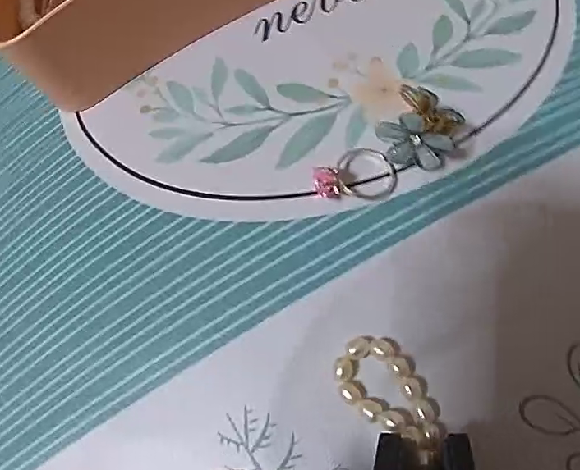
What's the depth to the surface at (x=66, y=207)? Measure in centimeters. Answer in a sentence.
I'd estimate 16.5 centimetres.
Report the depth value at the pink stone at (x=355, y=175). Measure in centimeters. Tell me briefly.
Approximately 14.6 centimetres.
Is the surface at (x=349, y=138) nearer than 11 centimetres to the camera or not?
No
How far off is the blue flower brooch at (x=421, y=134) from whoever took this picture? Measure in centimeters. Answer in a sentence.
Its depth is about 13.3 centimetres.
